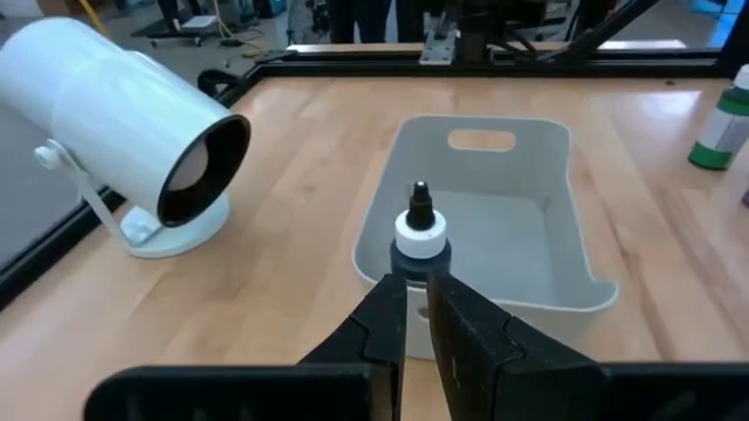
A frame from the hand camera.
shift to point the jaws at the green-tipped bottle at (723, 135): Right: 12.6in; up: 0.2in.
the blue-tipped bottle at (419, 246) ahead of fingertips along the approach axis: 3.3in.
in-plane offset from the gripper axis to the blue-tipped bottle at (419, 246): Right: 0.5in; down: 1.1in.
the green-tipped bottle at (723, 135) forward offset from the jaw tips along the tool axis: 10.5in.
